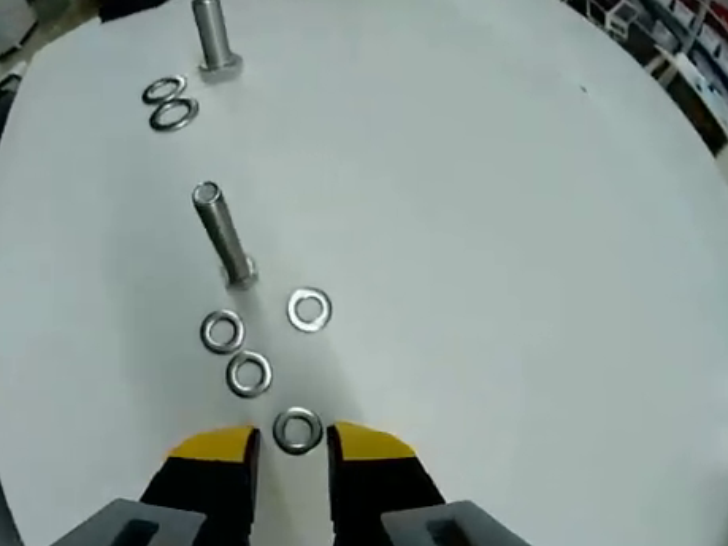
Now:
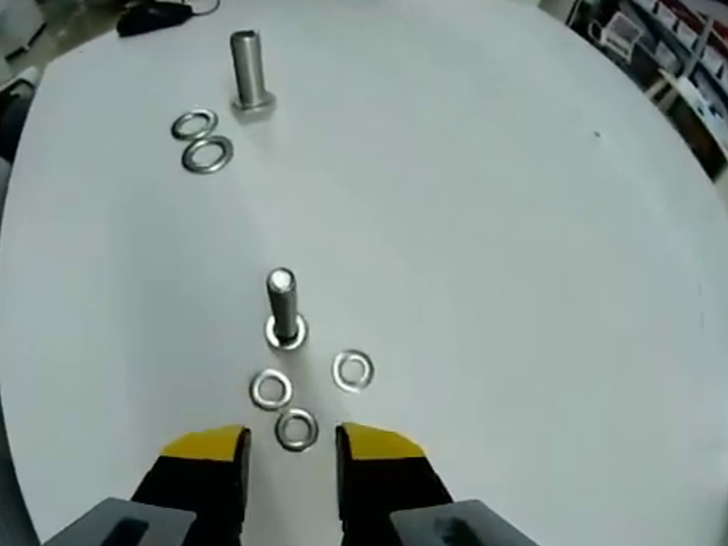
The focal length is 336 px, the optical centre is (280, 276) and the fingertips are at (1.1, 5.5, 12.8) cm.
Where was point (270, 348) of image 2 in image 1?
[225, 292]
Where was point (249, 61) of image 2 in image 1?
[211, 22]
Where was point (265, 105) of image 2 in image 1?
[231, 65]
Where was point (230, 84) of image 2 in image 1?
[197, 49]
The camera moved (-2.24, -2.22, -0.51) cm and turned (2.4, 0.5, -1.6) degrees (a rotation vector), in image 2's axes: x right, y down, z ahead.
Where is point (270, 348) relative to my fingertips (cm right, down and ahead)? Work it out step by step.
Same point in image 1: (225, 292)
Lens distortion: small
With the camera's turn undone = (225, 292) rotated by (-2.4, -0.5, 1.6) degrees = (221, 305)
Disparity in x = 221 - 270 = -49 px
Pixels from centre = 221 - 280 = -59 px
Depth = (focal length * move right - pixels from centre * move ahead) / disparity = (336 * (-2.24) - (-59) * (-0.51)) / (-49) = (-752.64 - 30.09) / (-49) = -782.73 / (-49) = 16.0 cm
Right of the camera = (x - centre x) * depth / focal length = (270 - 280) * 16.0 / 336 = -0.5 cm
Down from the camera = (y - centre y) * depth / focal length = (348 - 276) * 16.0 / 336 = 3.4 cm
Offset = (right, down, depth) - fingertips = (-0.5, 3.4, 16.0) - (1.1, 5.5, 12.8) = (-1.6, -2.1, 3.2) cm
Between the fingers? no
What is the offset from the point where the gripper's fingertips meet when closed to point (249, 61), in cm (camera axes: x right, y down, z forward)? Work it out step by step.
Same point in image 1: (211, 22)
Lens distortion: too large to triangulate
Depth by eye: about 18.6 cm
Right of the camera: about -2.0 cm
Down from the camera: about -14.1 cm
Offset = (right, down, depth) - fingertips = (-2.0, -14.1, 18.6) - (1.1, 5.5, 12.8) = (-3.1, -19.6, 5.8) cm
Between the fingers? no
